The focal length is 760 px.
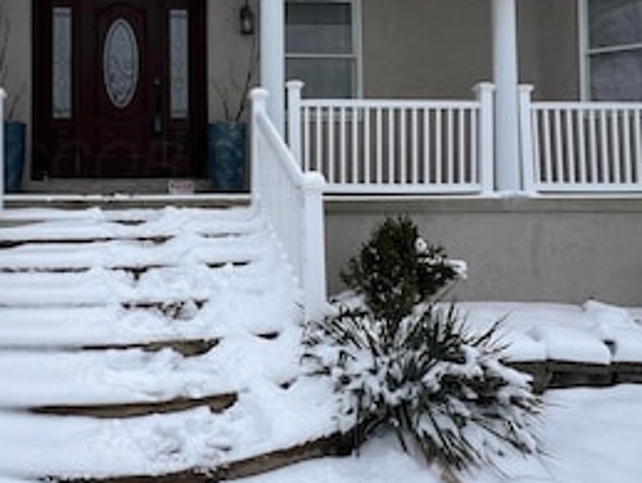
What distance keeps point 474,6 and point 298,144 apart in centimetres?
349

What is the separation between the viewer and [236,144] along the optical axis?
298 inches

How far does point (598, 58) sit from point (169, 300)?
596cm

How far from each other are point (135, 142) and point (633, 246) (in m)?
4.75

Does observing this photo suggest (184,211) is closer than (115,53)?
Yes

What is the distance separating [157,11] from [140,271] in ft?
12.1

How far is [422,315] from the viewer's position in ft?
14.7

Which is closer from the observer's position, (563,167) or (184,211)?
(184,211)

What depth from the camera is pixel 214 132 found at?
7621mm

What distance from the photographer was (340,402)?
4137 millimetres

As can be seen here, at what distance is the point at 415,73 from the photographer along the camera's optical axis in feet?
28.5

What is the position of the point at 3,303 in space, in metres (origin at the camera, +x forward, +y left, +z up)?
(4.72, 2.05, -0.42)

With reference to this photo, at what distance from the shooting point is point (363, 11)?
27.8ft

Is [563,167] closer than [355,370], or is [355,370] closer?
[355,370]

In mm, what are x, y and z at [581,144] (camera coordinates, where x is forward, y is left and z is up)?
(7475, -2293, 908)

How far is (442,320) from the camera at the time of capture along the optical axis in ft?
16.2

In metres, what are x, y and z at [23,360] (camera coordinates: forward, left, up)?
(4.19, 1.69, -0.69)

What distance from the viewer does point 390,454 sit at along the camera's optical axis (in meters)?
4.05

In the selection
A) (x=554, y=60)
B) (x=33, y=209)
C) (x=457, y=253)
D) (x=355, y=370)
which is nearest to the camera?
(x=355, y=370)

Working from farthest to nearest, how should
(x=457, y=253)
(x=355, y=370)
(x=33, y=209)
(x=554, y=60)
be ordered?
(x=554, y=60) → (x=457, y=253) → (x=33, y=209) → (x=355, y=370)

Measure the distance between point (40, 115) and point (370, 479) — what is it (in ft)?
17.7

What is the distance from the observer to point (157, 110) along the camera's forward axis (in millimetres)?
7808

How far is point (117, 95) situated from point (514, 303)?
14.1 feet
